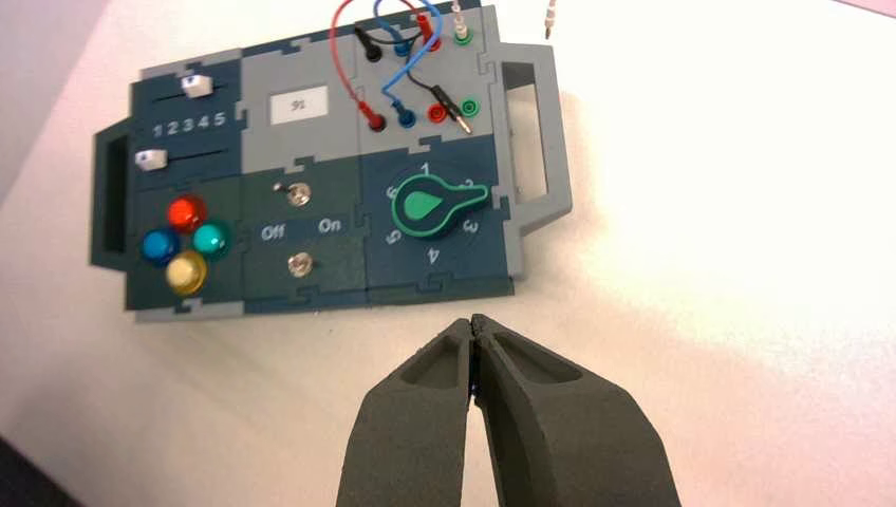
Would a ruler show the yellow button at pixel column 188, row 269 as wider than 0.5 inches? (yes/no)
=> Yes.
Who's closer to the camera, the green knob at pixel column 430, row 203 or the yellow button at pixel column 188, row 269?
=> The green knob.
